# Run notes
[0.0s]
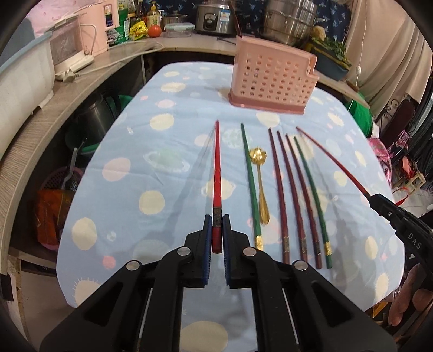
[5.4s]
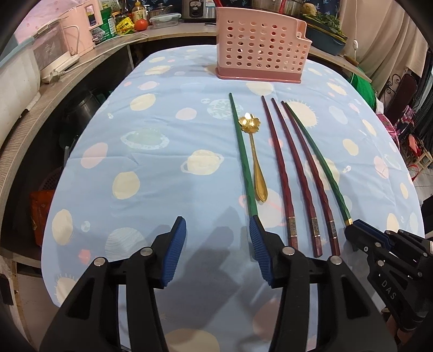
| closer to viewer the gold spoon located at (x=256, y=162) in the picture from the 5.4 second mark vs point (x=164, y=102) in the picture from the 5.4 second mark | The gold spoon located at (x=256, y=162) in the picture from the 5.4 second mark. |
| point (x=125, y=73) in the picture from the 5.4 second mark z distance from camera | 52.7 centimetres. |
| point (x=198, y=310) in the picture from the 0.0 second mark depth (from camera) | 13.4 centimetres. |
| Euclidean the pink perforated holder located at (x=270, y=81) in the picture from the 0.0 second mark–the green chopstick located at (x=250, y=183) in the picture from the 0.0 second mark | 21.1 centimetres. |
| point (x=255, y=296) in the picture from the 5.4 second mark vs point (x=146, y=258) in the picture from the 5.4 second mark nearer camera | Point (x=146, y=258) in the picture from the 5.4 second mark. |
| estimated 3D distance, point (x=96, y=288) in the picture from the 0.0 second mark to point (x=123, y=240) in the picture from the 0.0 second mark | 7.9 centimetres. |
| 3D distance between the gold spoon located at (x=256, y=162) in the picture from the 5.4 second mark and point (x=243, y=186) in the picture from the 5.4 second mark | 3.4 centimetres. |
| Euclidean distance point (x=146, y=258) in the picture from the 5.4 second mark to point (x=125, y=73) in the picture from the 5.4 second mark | 74.6 centimetres. |
